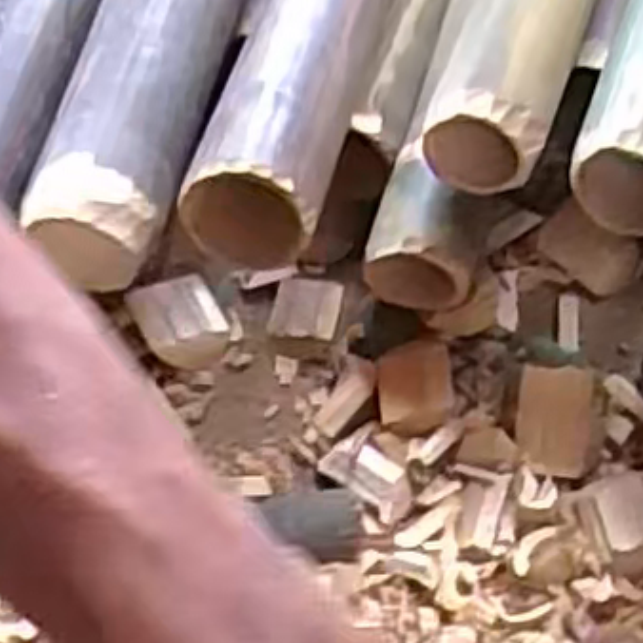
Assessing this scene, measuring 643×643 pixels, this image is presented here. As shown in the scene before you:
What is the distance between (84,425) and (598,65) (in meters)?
0.434

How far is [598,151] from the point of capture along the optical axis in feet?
1.818

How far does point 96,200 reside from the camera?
564 millimetres

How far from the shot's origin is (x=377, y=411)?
608 millimetres

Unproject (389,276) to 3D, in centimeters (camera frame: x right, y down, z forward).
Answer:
(3.4, -2.2, 61.6)

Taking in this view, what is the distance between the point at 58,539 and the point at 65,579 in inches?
0.40

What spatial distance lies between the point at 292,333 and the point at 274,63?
0.138m

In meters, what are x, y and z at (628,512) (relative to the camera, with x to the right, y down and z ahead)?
(0.143, 0.089, 0.573)

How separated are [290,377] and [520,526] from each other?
139mm

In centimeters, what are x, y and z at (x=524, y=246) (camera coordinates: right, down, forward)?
(11.1, -4.1, 67.7)

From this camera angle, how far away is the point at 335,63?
57.9 cm

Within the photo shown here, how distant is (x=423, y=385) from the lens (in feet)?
1.984

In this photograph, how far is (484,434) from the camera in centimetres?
59.6

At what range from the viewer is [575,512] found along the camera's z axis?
57.6 cm

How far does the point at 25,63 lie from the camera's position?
0.687 m

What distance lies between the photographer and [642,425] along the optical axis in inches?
23.71
